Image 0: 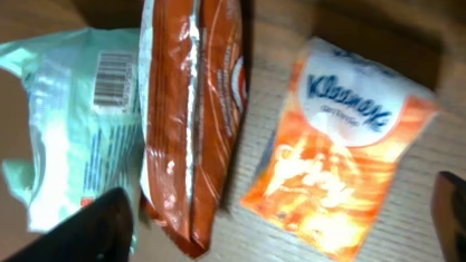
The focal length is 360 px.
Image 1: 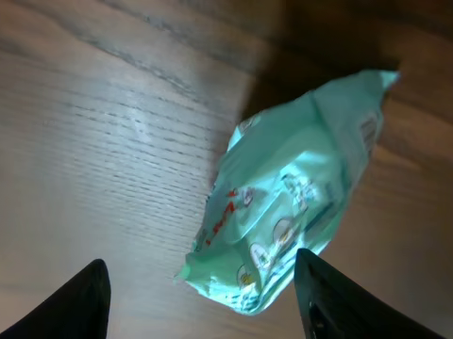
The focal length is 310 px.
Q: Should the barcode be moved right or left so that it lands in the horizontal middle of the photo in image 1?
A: left
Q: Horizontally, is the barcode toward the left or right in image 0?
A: left
